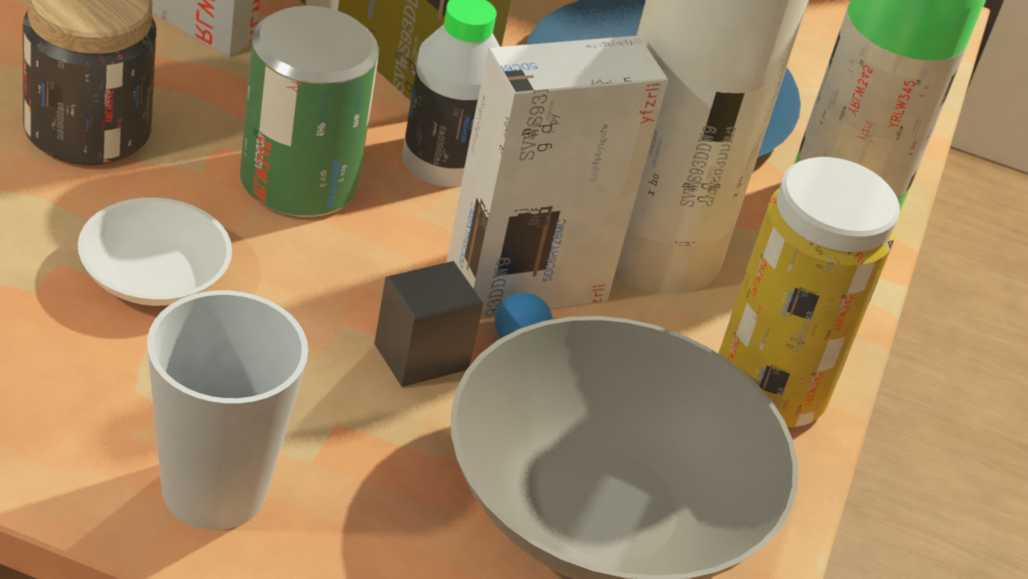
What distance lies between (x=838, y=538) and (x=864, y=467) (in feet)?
0.369

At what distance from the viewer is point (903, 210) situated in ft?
4.166

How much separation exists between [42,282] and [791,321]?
423mm

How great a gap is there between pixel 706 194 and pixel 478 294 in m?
0.146

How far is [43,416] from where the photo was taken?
3.312ft

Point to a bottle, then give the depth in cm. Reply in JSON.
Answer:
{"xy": [448, 92], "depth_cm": 115.9}

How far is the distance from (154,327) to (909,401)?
1341mm

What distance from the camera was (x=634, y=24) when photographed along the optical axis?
53.54 inches

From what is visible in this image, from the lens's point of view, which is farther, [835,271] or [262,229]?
[262,229]

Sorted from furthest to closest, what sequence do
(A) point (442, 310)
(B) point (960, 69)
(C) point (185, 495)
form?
(B) point (960, 69), (A) point (442, 310), (C) point (185, 495)

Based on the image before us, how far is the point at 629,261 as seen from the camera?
1.156m

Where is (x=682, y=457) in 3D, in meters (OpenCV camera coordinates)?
(0.093, 0.093, 1.054)

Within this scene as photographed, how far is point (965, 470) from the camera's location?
204.5 cm

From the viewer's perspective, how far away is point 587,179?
107.2cm

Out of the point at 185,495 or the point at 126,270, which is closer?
the point at 185,495

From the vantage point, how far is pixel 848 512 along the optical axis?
6.465 feet

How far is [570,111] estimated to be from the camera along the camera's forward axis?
3.382ft

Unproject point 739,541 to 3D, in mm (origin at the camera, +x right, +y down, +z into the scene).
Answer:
(118, 131, 990)
